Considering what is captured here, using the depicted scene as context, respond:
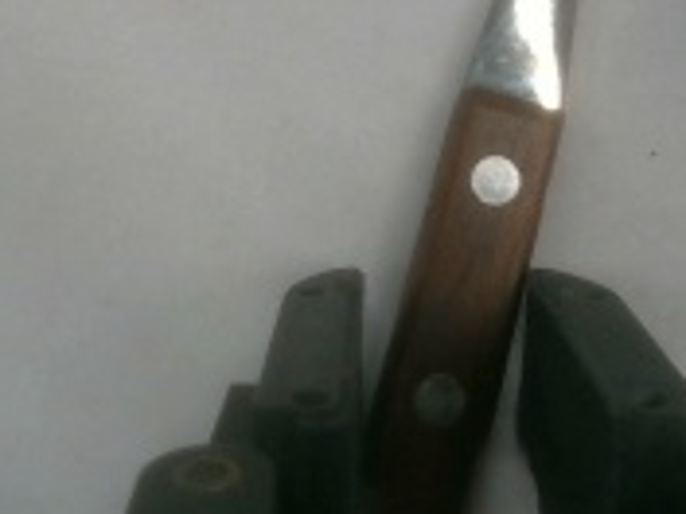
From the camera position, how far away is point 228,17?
0.112 m

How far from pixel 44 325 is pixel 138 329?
13mm

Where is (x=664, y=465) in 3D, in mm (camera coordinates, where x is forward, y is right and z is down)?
(66, 26, 17)

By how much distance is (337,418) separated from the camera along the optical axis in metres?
0.069

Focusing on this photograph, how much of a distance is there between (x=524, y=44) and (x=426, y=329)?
0.138ft

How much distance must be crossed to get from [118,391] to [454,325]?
4.9 centimetres

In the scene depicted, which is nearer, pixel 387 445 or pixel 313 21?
pixel 387 445

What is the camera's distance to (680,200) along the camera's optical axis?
0.357 feet

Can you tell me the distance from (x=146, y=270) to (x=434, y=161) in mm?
40

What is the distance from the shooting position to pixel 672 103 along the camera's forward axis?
109 millimetres

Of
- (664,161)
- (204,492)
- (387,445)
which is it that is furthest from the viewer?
(664,161)

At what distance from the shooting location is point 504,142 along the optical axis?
10.0 cm

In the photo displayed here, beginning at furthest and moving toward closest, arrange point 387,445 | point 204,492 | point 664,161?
point 664,161 → point 387,445 → point 204,492

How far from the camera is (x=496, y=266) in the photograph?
88 mm

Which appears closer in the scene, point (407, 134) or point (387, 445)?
point (387, 445)

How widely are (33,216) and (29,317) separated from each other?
0.013 meters

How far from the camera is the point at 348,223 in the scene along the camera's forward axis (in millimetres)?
111

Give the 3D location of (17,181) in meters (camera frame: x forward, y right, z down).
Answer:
(0.114, -0.043, -0.010)

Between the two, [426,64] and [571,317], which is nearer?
[571,317]

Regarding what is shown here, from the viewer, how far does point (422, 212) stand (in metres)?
0.106

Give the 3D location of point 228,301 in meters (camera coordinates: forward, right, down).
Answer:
(0.112, -0.015, 0.006)

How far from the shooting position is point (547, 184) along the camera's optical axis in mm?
109

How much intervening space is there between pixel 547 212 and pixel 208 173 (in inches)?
1.75
